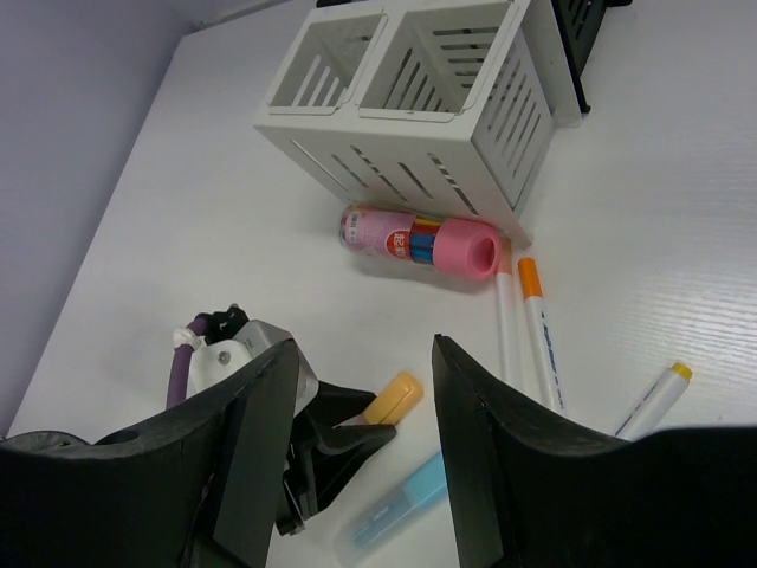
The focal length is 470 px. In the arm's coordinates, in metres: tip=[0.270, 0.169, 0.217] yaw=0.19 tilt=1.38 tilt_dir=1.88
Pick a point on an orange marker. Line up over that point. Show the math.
Orange marker: pixel (545, 361)
Going straight down, the gripper lands at: (533, 433)
Error right in the image ≈ 0.016 m
Error up in the image ≈ 0.043 m
Image right, in the arm's axes = (cos(yaw), sin(yaw)) = (cos(0.19), sin(0.19)) = (0.982, 0.189)
Image up, in the arm's axes = (-sin(yaw), cos(yaw)) = (-0.189, 0.982)
Move = error right * image right + error up * image up = 0.016 * (0.982, 0.189) + 0.043 * (-0.189, 0.982) = (0.008, 0.045) m
Goal = tip + move = (0.270, 0.169) + (0.008, 0.045) = (0.278, 0.214) m
Distance to move = sqrt(0.008^2 + 0.045^2) = 0.046 m
Lined up before the move (within 0.02 m)? 0.046 >= 0.02, so no
